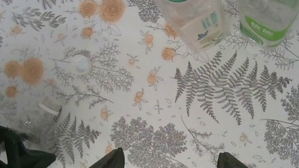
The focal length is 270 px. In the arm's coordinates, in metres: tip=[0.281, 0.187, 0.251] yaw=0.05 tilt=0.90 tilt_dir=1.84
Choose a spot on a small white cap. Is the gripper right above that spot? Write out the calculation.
Small white cap: pixel (81, 61)
Where the gripper would land: (217, 134)
Offset right in the picture: about -0.212 m
Offset up in the picture: about 0.110 m
Picture right, in the arm's axes = (cos(yaw), sin(yaw)) = (cos(0.05), sin(0.05)) = (0.999, 0.050)
Picture up, in the arm's axes = (-sin(yaw), cos(yaw)) = (-0.050, 0.999)
Move = offset right * picture right + offset up * picture up = -0.212 * (0.999, 0.050) + 0.110 * (-0.050, 0.999) = (-0.217, 0.099) m
Goal = tip + move = (0.281, 0.187) + (-0.217, 0.099) = (0.064, 0.286) m
Length of the move = sqrt((-0.217)^2 + 0.099^2) = 0.239 m
Lined up (within 0.02 m)? 0.239 >= 0.02, so no
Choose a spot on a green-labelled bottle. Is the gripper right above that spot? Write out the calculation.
Green-labelled bottle: pixel (271, 2)
Where the gripper would land: (217, 134)
Offset right in the picture: about 0.061 m
Offset up in the picture: about 0.124 m
Picture right, in the arm's axes = (cos(yaw), sin(yaw)) = (cos(0.05), sin(0.05)) = (0.999, 0.050)
Picture up, in the arm's axes = (-sin(yaw), cos(yaw)) = (-0.050, 0.999)
Move = offset right * picture right + offset up * picture up = 0.061 * (0.999, 0.050) + 0.124 * (-0.050, 0.999) = (0.055, 0.127) m
Goal = tip + move = (0.281, 0.187) + (0.055, 0.127) = (0.336, 0.314) m
Length of the move = sqrt(0.055^2 + 0.127^2) = 0.138 m
Lined up (within 0.02 m)? 0.138 >= 0.02, so no
